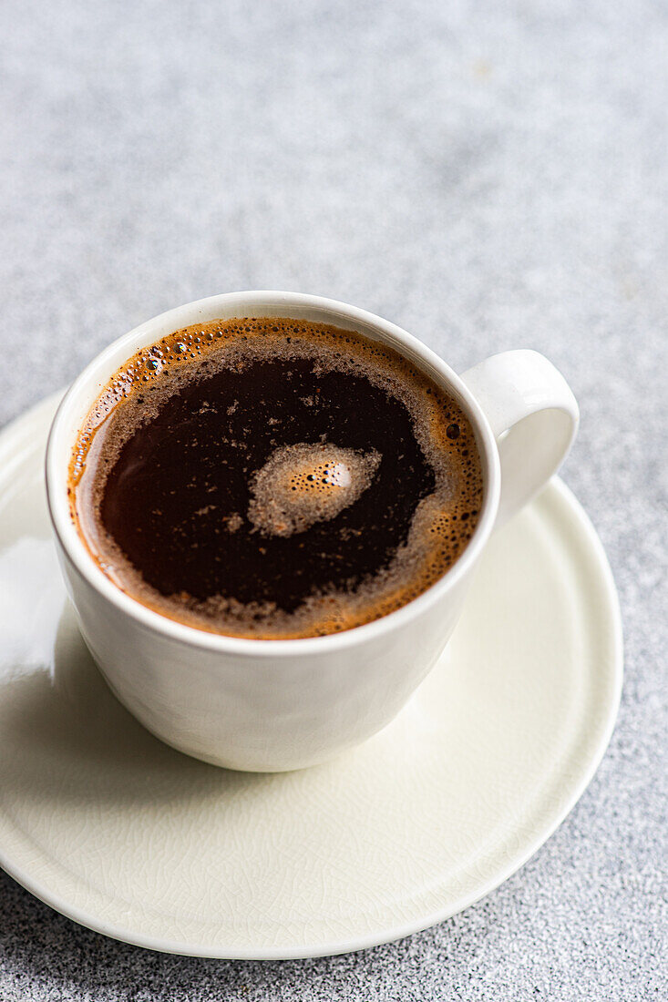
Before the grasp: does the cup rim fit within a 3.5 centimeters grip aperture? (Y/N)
N
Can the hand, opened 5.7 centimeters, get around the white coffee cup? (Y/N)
N
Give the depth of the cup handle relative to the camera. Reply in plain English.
As far as I can tell, the cup handle is 29.2 centimeters from the camera.
